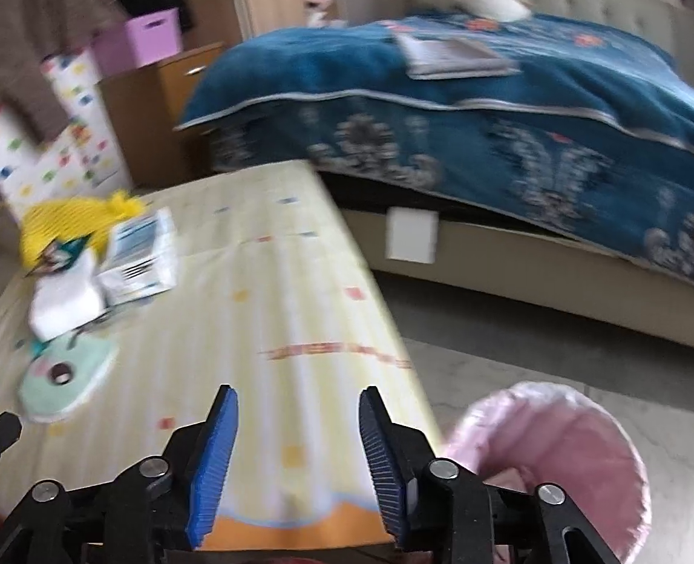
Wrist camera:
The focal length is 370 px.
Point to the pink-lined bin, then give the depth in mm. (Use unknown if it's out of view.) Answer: x=570, y=457, 375mm
